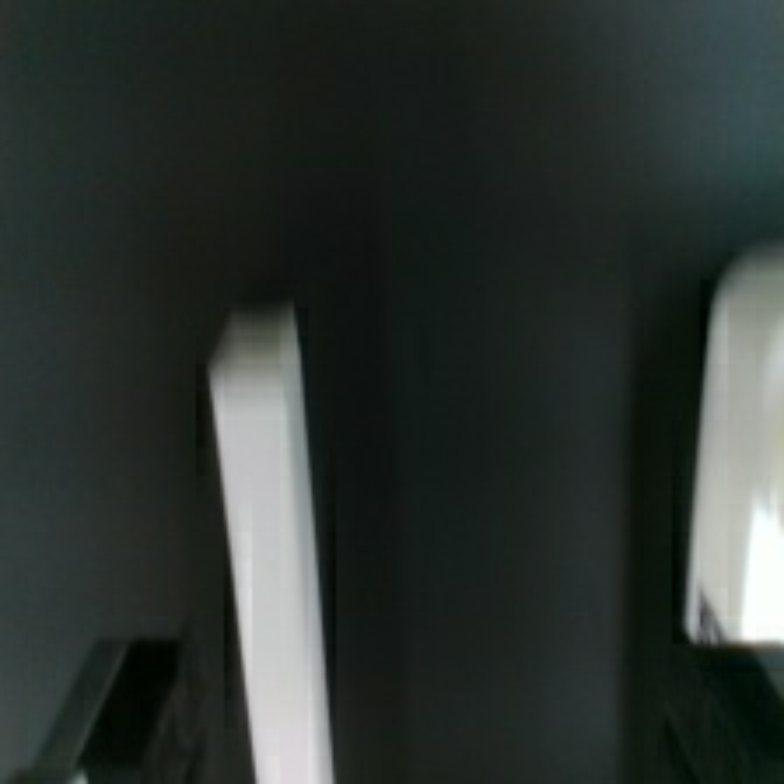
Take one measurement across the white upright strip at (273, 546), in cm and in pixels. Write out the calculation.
Physical span ≈ 3.0 cm
Endpoints: (230, 550), (317, 543)
Span in the image = √((317 − 230)² + (550 − 543)²) = 87 px
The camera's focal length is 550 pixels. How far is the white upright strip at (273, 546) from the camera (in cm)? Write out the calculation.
Depth = focal length × physical span ÷ span in the image = 550 × 3.0 ÷ 87 = 19.0 cm
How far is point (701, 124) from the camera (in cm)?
18.3
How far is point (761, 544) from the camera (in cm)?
19.5
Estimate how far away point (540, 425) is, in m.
0.198
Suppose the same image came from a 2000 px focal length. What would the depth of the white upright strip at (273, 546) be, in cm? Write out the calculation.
Depth = focal length × physical span ÷ span in the image = 2000 × 3.0 ÷ 87 = 69.0 cm
